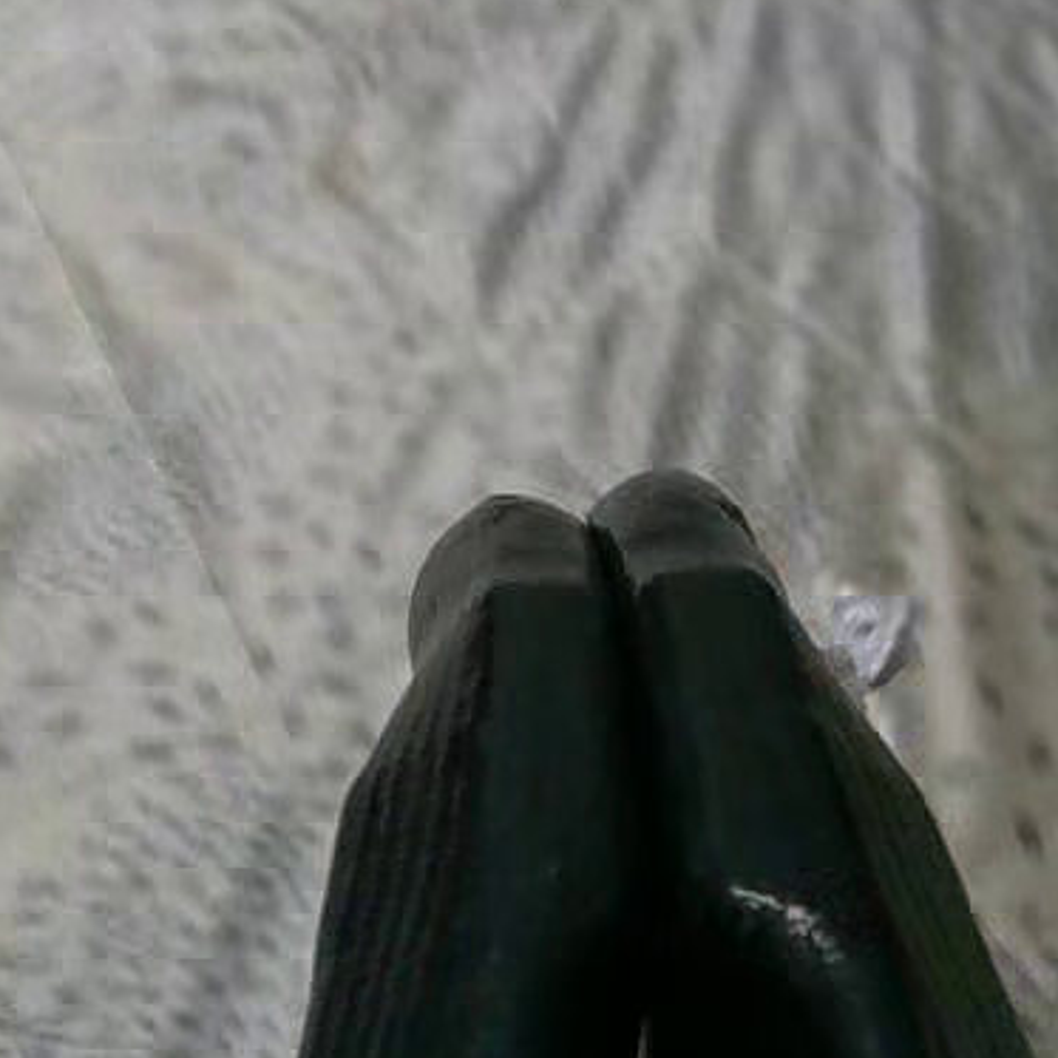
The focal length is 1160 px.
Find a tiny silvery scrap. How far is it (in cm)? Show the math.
Location: (869, 633)
Edge pixels: (830, 638), (914, 651)
Apparent size = √((914 - 830)² + (651 - 638)²) = 85 px
Actual size ≈ 1.9 cm
Distance = focal length · actual size / apparent size = 1160 · 1.9 / 85 = 25.9 cm
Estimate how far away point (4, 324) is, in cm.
34.4
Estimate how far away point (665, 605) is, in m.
0.07
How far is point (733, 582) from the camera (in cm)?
7.4
